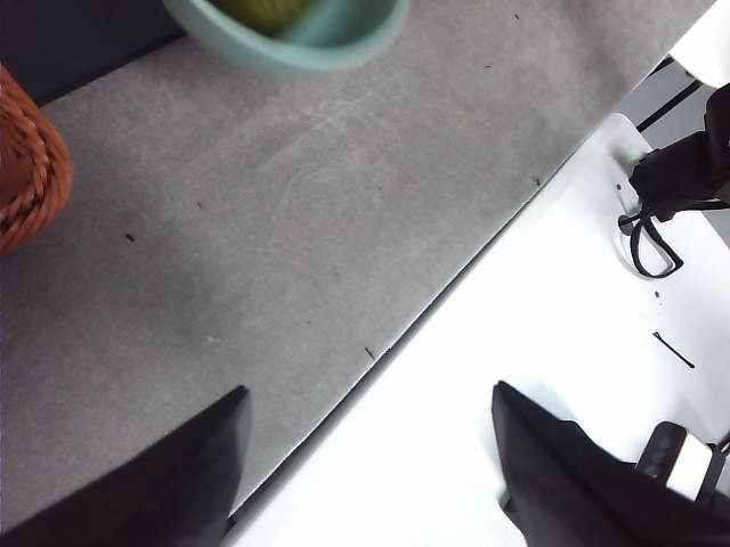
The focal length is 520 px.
[INFO] which farther point 460,402 vs point 209,519: Point 460,402
[INFO] depth of point 136,373: 27.7 cm
[INFO] point 613,340 z distance from camera: 44.0 cm
[INFO] point 656,244 distance to camera: 49.1 cm
[INFO] depth reading for point 632,437: 42.5 cm
[INFO] point 455,188 camera depth: 40.3 cm
